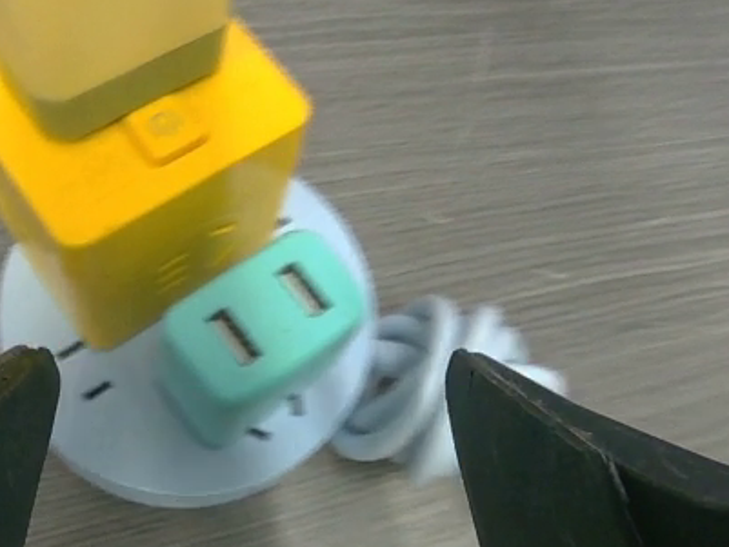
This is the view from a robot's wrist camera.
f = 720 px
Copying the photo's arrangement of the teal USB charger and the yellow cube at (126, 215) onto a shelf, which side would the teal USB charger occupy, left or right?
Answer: right
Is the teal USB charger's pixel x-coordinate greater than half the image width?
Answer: no
